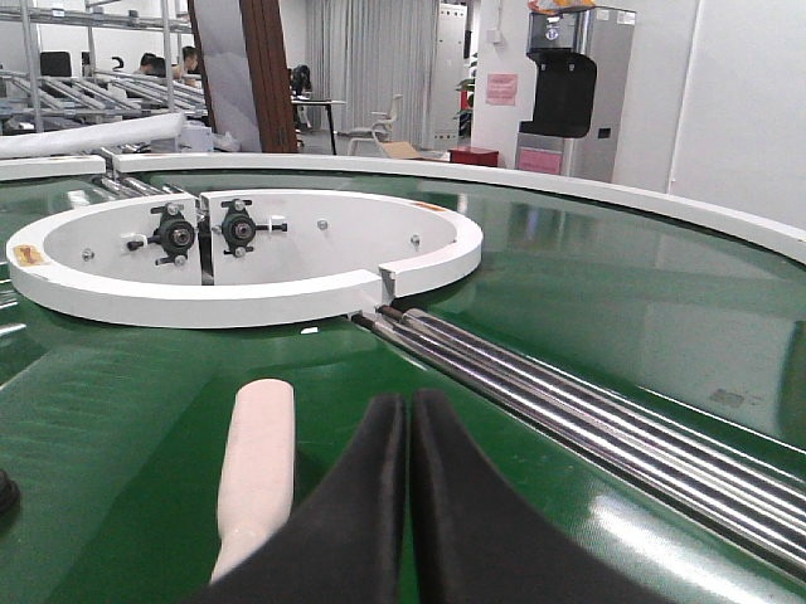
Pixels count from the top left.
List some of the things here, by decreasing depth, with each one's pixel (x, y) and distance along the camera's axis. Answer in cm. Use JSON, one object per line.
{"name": "white rolled sheet", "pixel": [164, 126], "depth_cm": 189.7}
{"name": "black round object", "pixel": [238, 229], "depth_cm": 112.4}
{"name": "black metal valve", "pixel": [238, 228], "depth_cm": 112.3}
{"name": "black round object", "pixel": [176, 235], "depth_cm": 104.4}
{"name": "black metal valve", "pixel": [174, 233], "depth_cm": 104.0}
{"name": "metal rail", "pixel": [748, 505], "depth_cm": 40.2}
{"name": "black round object", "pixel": [9, 490], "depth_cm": 37.6}
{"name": "beige oblong object", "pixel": [256, 488], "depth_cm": 30.9}

